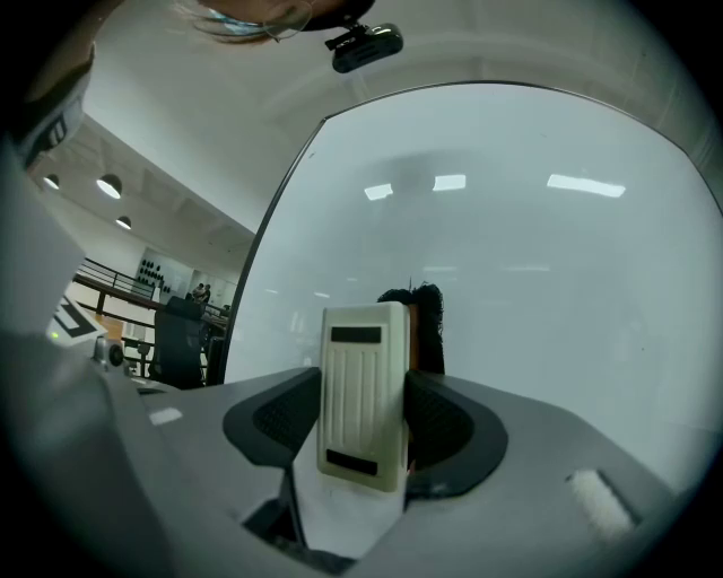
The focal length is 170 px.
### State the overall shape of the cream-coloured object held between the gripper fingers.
Rectangular with rounded corners

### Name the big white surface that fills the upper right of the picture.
A whiteboard

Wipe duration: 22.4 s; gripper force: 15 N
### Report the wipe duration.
The wipe duration is 22.4 s.

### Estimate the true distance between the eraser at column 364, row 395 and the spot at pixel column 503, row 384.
3.5 inches

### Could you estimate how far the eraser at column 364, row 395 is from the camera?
3.2 inches

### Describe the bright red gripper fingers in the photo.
The gripper fingers are not red; they are black.

